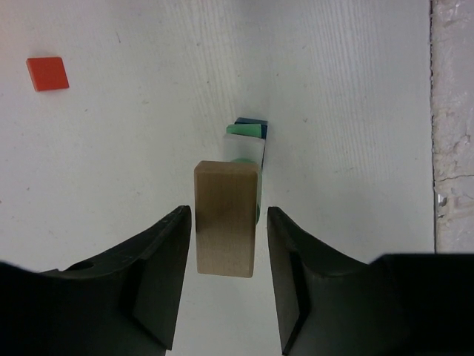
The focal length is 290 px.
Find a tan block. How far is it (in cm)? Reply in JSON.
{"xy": [226, 218], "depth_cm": 13.7}
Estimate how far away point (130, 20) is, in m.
0.269
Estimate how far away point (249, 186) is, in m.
0.131
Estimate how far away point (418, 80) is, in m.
0.261
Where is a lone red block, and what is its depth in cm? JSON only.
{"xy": [48, 73], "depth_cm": 28.1}
